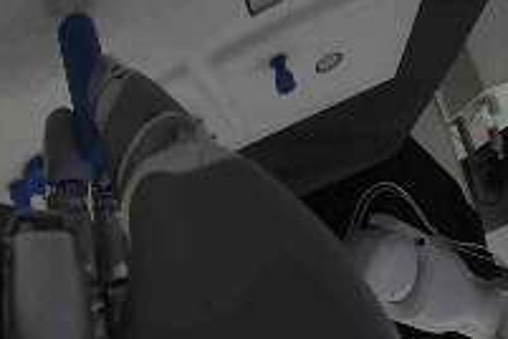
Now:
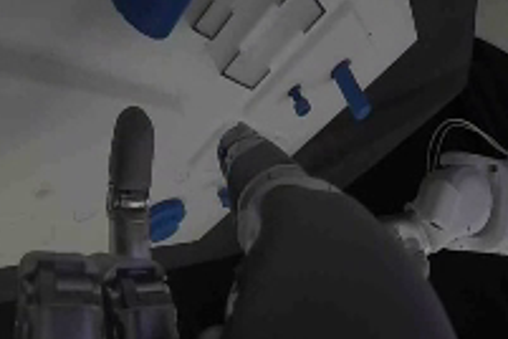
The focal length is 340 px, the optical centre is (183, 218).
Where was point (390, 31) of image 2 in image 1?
[381, 51]
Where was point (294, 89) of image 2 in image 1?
[279, 58]
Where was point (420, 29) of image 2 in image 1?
[401, 66]
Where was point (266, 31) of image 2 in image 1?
out of view
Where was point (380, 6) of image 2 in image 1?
[390, 11]
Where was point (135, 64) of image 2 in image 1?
out of view
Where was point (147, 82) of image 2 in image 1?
out of view
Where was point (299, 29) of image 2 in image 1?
out of view
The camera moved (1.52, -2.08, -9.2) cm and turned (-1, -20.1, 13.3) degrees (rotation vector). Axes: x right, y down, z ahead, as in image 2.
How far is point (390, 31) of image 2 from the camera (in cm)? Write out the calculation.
Match in image 1: (381, 51)
Lens distortion: too large to triangulate
Estimated depth: about 27.0 cm
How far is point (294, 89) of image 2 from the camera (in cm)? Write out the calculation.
Match in image 1: (279, 58)
Lens distortion: too large to triangulate
Estimated depth: about 26.9 cm
